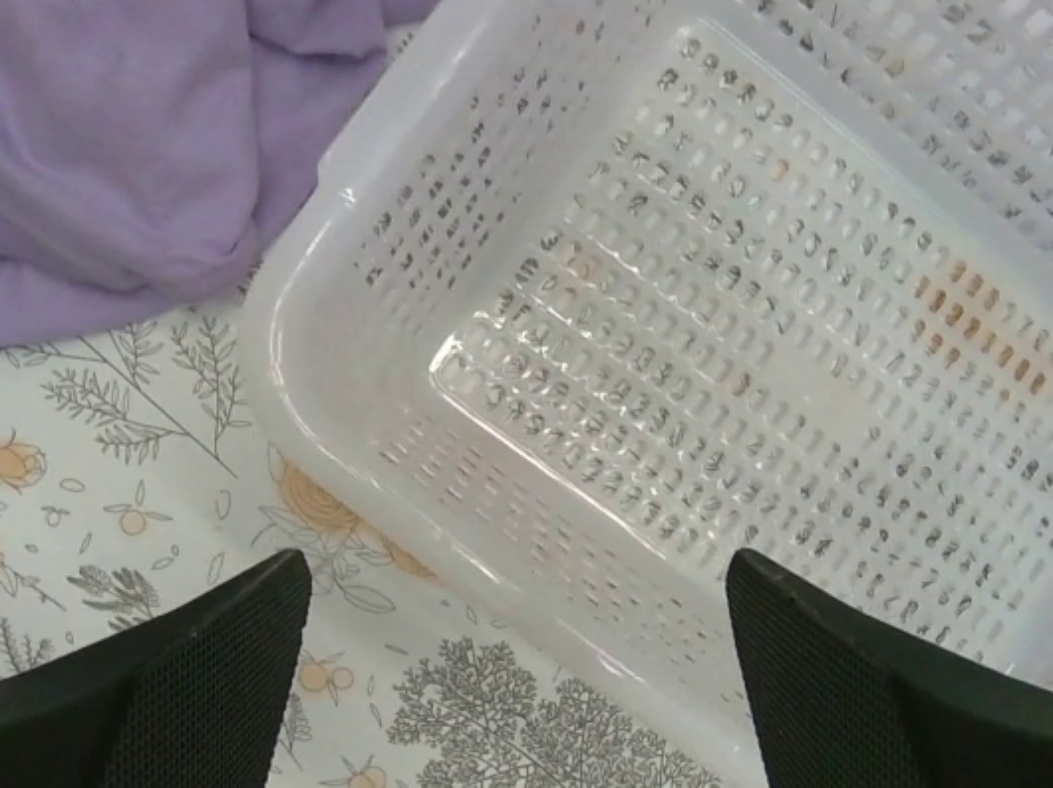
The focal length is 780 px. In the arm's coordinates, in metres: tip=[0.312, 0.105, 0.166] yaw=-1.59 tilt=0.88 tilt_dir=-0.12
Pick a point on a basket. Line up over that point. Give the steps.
Basket: pixel (666, 276)
Spot straight below the gripper: (494, 539)
Offset right in the image ≈ 0.076 m
Offset up in the image ≈ 0.095 m
Image right, in the arm's axes = (cos(yaw), sin(yaw)) = (cos(-1.59), sin(-1.59)) = (-0.019, -1.000)
Image up, in the arm's axes = (-sin(yaw), cos(yaw)) = (1.000, -0.019)
Move = offset right · image right + offset up · image up = 0.076 · (-0.019, -1.000) + 0.095 · (1.000, -0.019) = (0.094, -0.078) m
Target = tip + move = (0.312, 0.105) + (0.094, -0.078) = (0.406, 0.027) m
Length of the move = √(0.094² + (-0.078)²) = 0.122 m
Lined up to begin with (within 0.02 m)? 0.122 ≥ 0.02, so no
